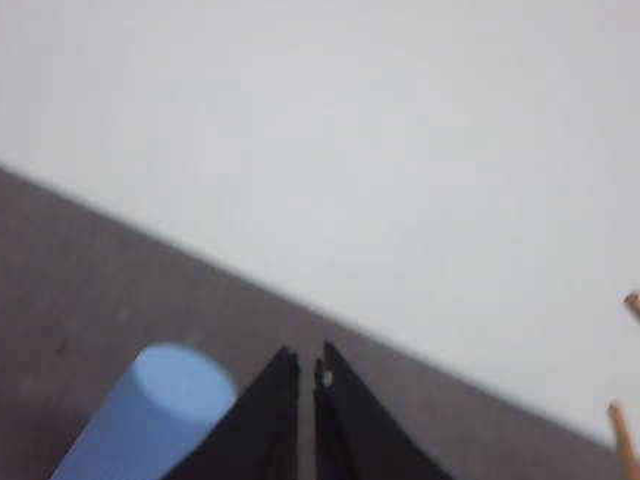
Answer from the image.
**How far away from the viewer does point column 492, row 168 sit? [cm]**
~76.2 centimeters

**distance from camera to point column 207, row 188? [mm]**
~748 millimeters

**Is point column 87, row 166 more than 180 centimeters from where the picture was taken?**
no

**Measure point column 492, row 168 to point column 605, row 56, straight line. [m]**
~0.167 meters

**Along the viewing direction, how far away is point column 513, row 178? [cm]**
~76.8 centimeters

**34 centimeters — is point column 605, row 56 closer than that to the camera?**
no

